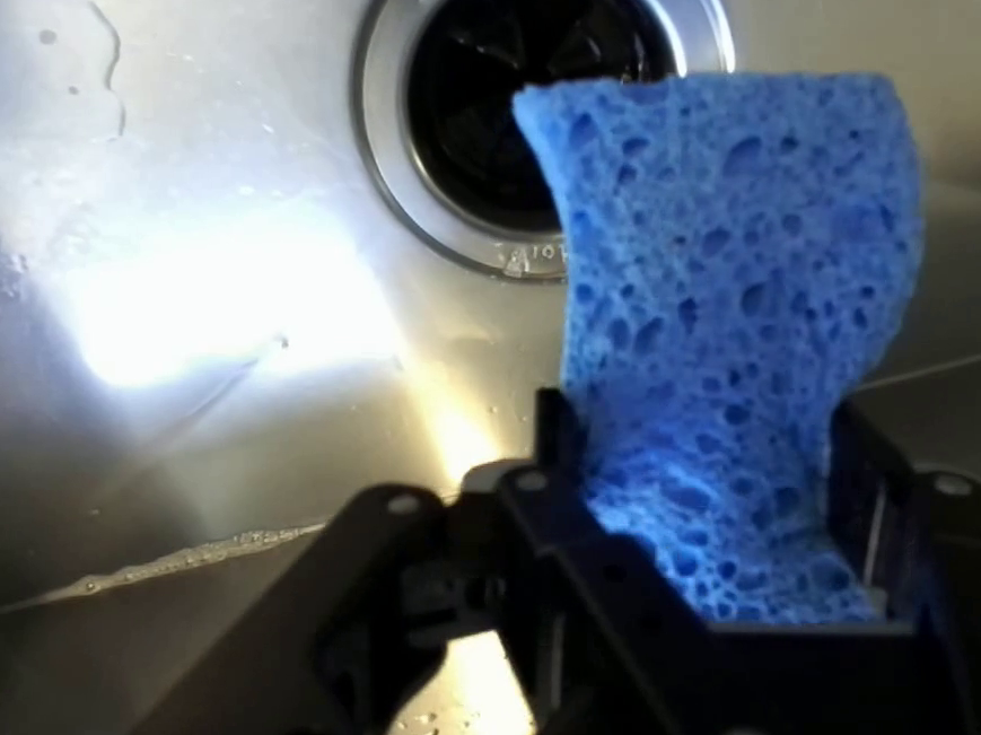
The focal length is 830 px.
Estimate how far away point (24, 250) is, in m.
0.268
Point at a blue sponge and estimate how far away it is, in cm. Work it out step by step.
Location: (732, 217)
Endpoints: (562, 360), (890, 341)
Span in pixels = sqrt((890 - 562)^2 + (360 - 341)^2) = 329 px
Actual span: about 6.0 cm
Depth = focal length * actual span / span in pixels = 830 * 6.0 / 329 = 15.1 cm
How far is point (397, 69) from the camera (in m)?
0.255
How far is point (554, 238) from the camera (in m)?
0.289
